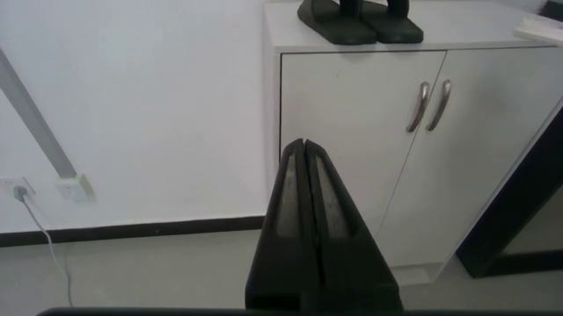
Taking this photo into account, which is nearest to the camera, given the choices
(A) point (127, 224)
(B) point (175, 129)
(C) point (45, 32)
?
(C) point (45, 32)

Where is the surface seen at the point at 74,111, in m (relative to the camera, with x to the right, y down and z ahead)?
(-0.437, -0.107, 0.603)

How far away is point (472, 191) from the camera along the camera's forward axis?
1.775 ft

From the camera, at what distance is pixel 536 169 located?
580 mm

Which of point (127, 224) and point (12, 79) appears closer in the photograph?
point (12, 79)

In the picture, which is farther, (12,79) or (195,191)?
(195,191)

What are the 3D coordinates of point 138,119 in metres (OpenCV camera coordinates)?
(-0.313, -0.092, 0.632)

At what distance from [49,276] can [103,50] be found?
66.0cm

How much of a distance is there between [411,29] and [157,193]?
70.1 cm

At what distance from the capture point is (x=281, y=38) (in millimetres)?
345

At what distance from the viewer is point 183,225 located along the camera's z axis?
0.856 m

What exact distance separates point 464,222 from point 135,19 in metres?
0.768

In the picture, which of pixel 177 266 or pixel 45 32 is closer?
pixel 45 32

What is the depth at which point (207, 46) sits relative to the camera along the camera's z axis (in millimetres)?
559

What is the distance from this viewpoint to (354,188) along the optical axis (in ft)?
1.647

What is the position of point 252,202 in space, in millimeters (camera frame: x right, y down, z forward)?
(-81, 120, 838)

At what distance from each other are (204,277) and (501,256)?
78.1 centimetres

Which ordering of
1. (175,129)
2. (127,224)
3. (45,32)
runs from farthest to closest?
(127,224) → (175,129) → (45,32)

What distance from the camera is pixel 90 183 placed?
2.379ft

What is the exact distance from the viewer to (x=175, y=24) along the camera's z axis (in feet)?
1.736

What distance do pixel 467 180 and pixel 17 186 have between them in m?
1.021

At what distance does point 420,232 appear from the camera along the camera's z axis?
0.618 metres

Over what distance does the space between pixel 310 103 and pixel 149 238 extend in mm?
731
